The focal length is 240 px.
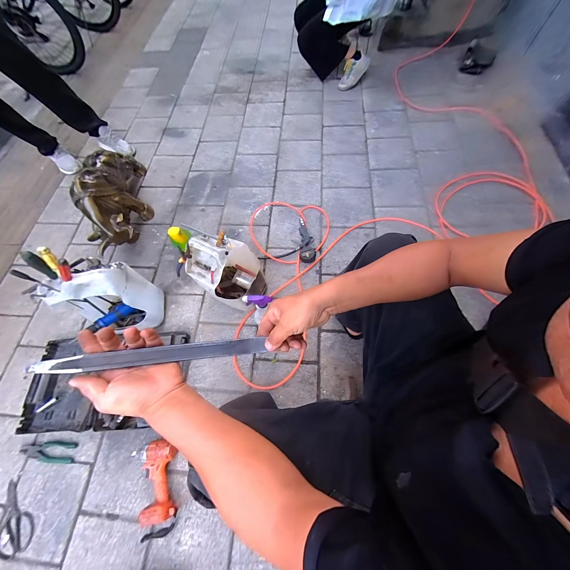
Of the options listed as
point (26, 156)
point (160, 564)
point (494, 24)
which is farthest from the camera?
point (494, 24)

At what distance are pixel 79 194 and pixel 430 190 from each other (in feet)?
4.925

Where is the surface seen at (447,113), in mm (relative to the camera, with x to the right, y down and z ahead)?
(852, -902, 1262)

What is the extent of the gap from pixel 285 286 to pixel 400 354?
1.964ft

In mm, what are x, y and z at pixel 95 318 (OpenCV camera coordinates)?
(-692, 120, 877)

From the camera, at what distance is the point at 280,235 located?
113.7 centimetres

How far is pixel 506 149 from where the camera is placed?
1.157m

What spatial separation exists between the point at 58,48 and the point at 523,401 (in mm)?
2782

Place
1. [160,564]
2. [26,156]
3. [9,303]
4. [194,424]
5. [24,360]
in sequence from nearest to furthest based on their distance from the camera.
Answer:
[194,424] → [160,564] → [24,360] → [9,303] → [26,156]

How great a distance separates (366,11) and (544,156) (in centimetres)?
123.6

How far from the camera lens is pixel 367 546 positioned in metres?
0.199

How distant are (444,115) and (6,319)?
2.284 m

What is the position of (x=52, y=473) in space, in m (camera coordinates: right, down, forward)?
(-0.773, 0.627, 0.800)

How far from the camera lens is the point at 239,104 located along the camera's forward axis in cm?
152.3

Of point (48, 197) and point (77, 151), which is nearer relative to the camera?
point (48, 197)

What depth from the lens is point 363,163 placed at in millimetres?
1272

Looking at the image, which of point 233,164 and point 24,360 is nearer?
point 24,360

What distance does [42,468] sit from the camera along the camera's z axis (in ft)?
2.651

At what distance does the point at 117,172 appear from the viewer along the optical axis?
109.9 cm

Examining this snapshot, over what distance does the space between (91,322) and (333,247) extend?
3.285ft

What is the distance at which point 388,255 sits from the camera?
1.372 ft

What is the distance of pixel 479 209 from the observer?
1117mm
